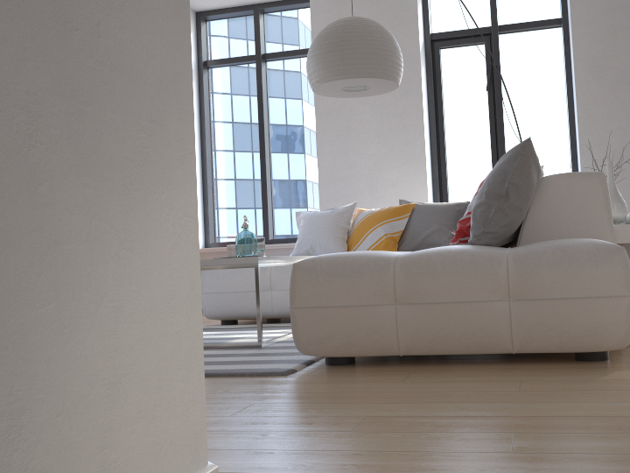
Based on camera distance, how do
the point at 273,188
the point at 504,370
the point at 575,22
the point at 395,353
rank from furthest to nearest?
the point at 273,188 → the point at 575,22 → the point at 395,353 → the point at 504,370

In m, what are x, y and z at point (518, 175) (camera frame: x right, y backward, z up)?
(0.81, -3.07, 0.24)

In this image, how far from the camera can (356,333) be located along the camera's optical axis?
2894mm

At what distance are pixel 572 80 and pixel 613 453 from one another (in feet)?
19.2

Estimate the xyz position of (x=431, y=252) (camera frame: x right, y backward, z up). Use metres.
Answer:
(0.44, -2.89, -0.06)

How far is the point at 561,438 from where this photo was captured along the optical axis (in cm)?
164

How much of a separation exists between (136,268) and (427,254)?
6.46ft

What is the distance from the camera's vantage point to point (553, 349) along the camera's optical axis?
2.72 metres

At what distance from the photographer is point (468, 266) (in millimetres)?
2795

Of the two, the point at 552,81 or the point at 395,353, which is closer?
the point at 395,353

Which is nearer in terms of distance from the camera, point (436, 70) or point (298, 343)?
point (298, 343)

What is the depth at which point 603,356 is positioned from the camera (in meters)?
2.75

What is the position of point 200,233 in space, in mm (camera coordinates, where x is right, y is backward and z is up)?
(-1125, -7699, 31)

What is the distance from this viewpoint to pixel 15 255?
2.59 ft

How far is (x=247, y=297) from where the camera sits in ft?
17.4

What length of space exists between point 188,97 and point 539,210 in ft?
7.59

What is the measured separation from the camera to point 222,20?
7.91m

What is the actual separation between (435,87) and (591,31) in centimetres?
149

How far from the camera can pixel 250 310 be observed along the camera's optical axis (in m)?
5.31

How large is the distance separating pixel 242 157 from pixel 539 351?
17.9ft

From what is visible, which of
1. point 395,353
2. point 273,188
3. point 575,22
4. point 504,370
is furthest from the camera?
point 273,188

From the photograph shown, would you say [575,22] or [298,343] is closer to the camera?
[298,343]

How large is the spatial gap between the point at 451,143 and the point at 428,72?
0.69 metres
